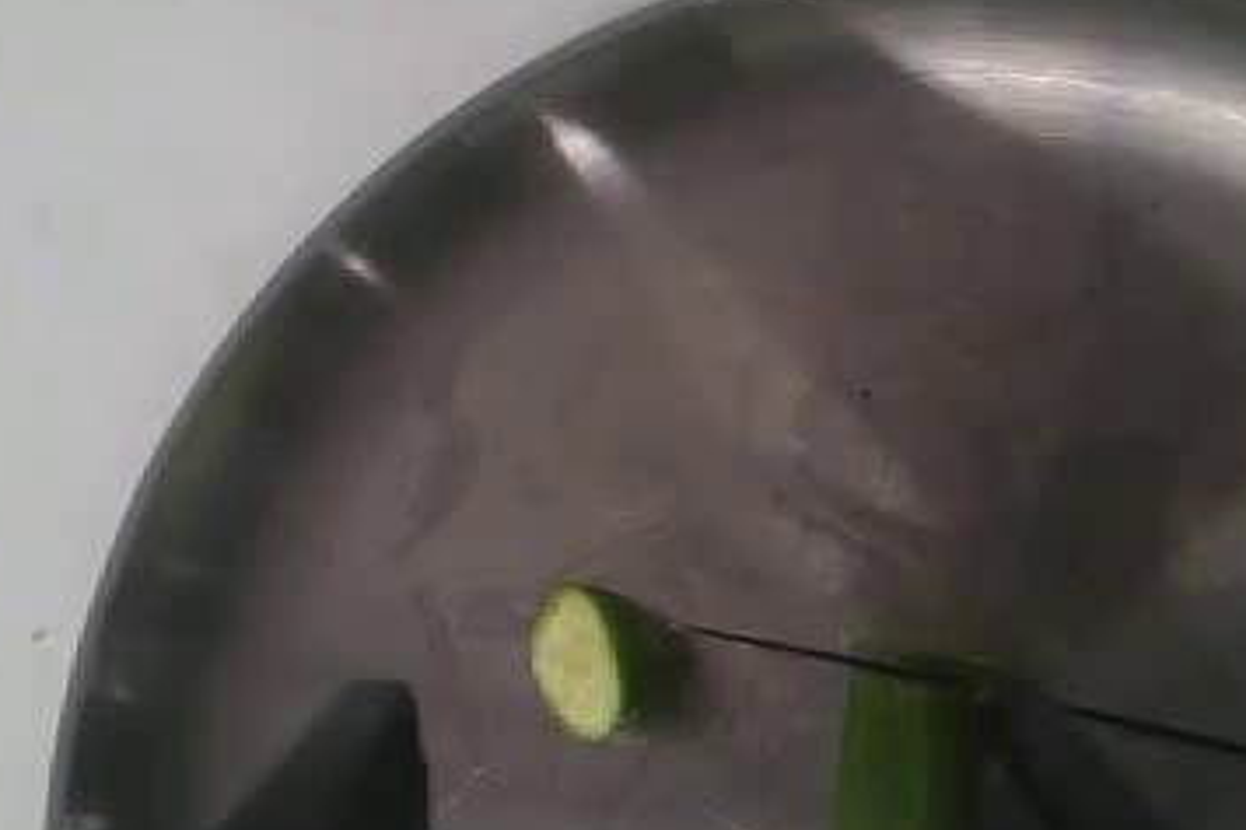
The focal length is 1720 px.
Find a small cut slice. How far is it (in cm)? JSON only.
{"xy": [589, 660], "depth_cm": 24.6}
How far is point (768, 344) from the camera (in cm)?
26.6
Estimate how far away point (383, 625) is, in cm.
27.1
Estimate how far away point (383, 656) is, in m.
0.271
